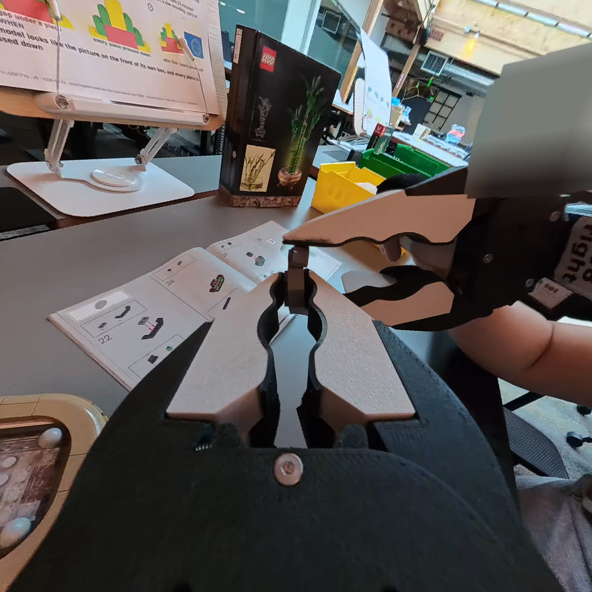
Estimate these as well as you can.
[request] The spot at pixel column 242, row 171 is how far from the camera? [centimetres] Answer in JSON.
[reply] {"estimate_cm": 47.2}
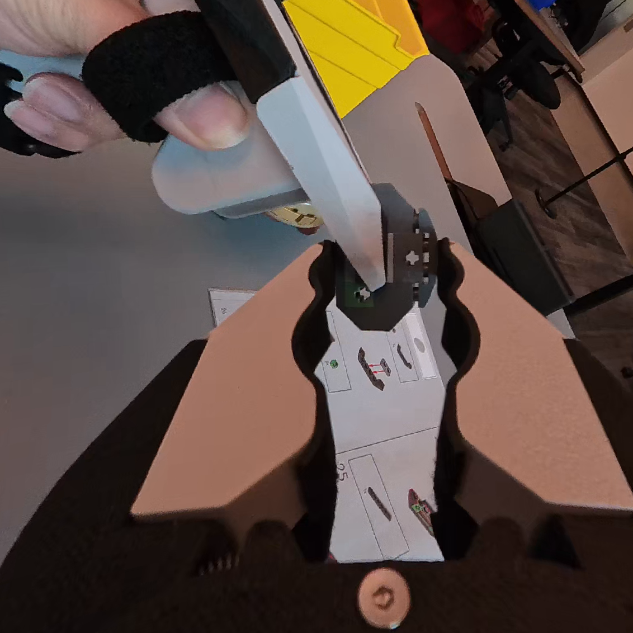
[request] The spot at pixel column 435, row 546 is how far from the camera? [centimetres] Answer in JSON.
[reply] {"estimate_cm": 26.3}
